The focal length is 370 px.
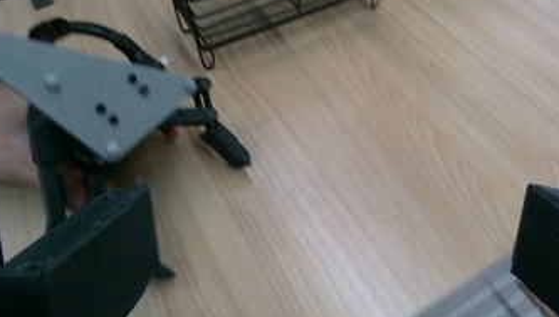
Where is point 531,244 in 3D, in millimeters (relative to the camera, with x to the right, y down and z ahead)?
(57, 19, 78)

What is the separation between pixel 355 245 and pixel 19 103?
0.753ft

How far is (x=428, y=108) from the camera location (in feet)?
1.04

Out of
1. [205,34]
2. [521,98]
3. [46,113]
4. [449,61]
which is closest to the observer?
[46,113]

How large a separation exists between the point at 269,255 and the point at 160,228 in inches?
3.30

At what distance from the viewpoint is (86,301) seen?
6.4 cm

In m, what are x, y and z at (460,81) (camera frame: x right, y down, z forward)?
(0.169, -0.072, 0.332)

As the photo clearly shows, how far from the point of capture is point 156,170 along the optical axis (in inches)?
11.80

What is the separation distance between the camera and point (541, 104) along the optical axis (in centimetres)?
31.1

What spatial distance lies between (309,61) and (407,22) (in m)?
0.12

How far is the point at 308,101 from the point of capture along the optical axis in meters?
0.33

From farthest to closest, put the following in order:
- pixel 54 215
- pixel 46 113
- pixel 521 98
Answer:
pixel 521 98 → pixel 54 215 → pixel 46 113

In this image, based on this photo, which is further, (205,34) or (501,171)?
(205,34)

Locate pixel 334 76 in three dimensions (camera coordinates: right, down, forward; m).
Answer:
(0.053, -0.077, 0.345)

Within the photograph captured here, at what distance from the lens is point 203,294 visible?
9.56 inches

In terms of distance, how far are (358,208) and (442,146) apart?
0.09 meters

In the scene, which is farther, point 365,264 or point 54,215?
point 365,264

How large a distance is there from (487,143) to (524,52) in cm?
12.8

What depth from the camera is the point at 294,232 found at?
26.2cm

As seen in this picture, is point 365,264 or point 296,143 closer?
point 365,264

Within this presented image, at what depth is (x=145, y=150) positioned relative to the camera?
31.2 cm

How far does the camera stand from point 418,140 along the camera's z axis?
29.9 centimetres
